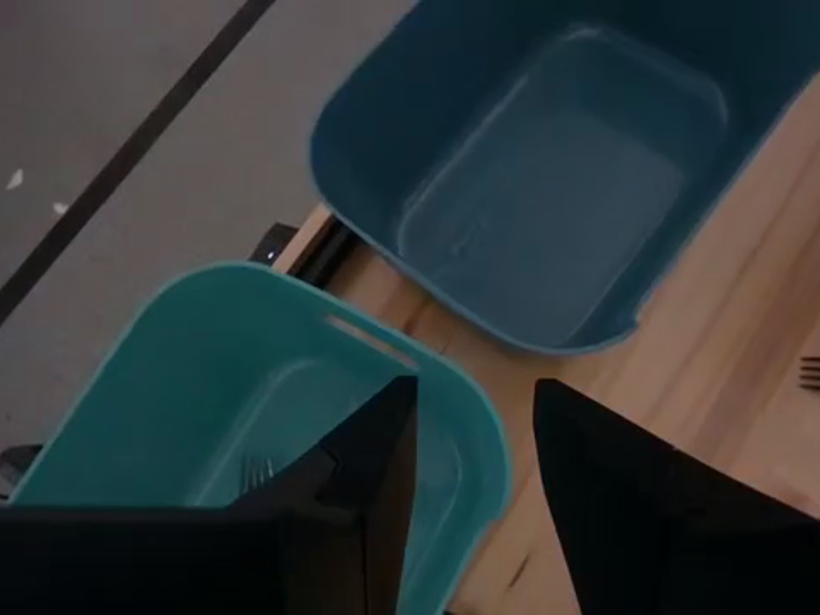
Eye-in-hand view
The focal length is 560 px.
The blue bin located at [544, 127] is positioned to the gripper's right.
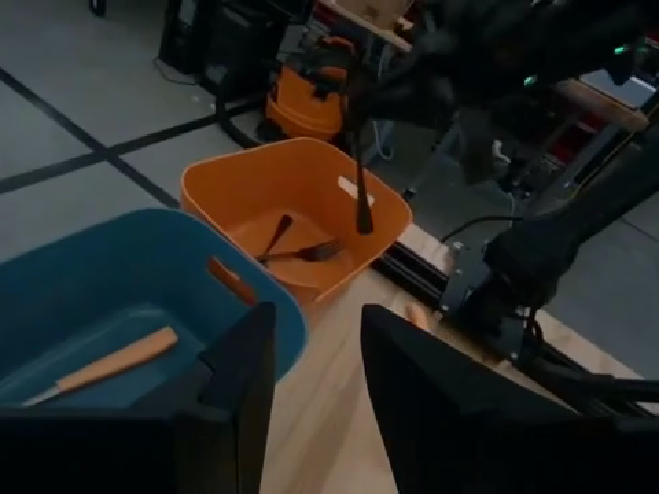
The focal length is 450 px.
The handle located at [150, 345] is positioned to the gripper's left.
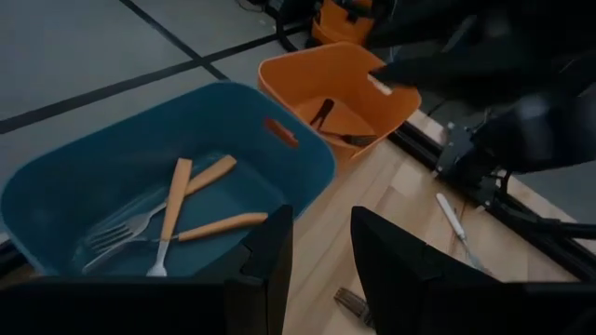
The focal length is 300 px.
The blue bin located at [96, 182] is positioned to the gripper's left.
